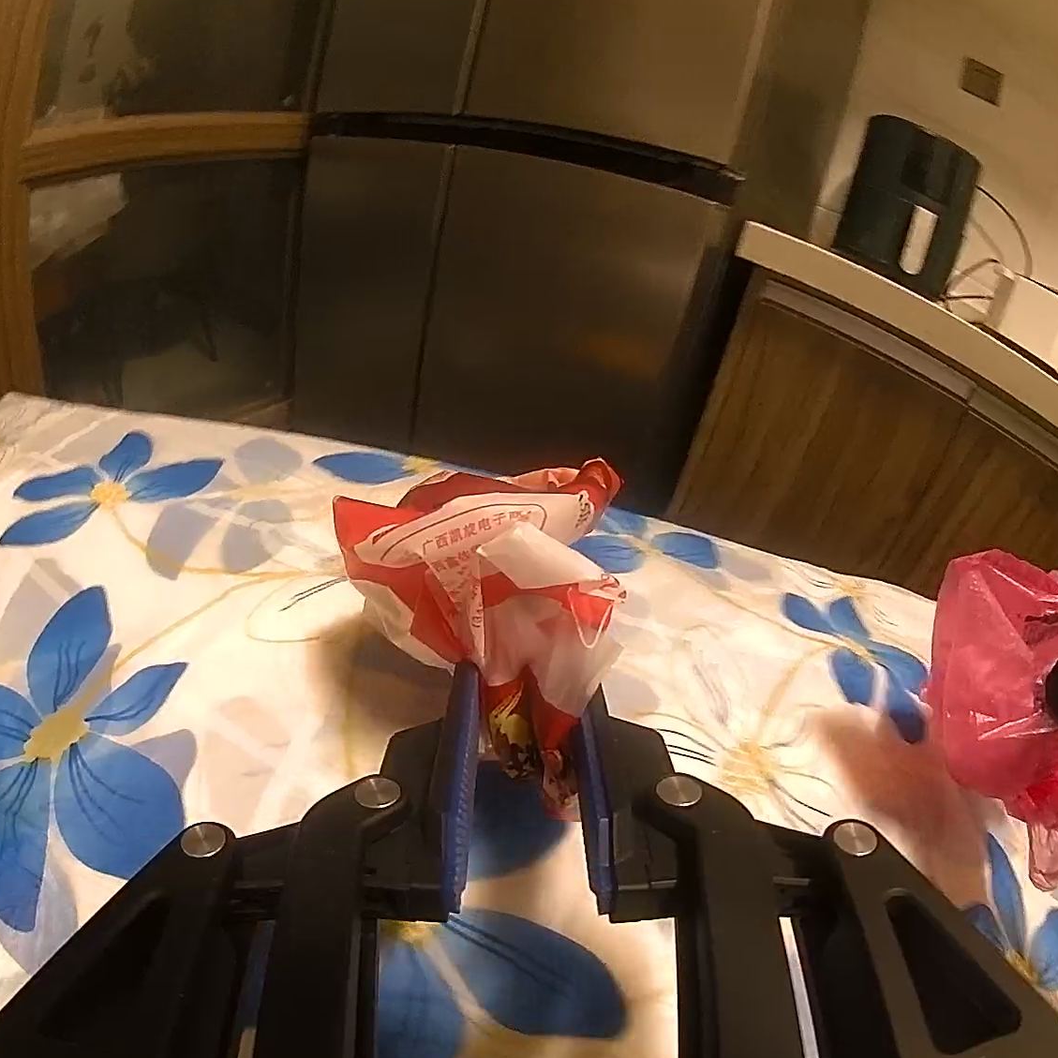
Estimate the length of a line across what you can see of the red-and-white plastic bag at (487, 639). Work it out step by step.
Physical size ~ 6.3 cm
Edge pixels: (474, 474), (497, 754)
Size in pixels = sqrt((497 - 474)**2 + (754 - 474)**2) = 281 px
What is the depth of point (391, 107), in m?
0.647
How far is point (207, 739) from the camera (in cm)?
13.8
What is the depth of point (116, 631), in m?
0.156
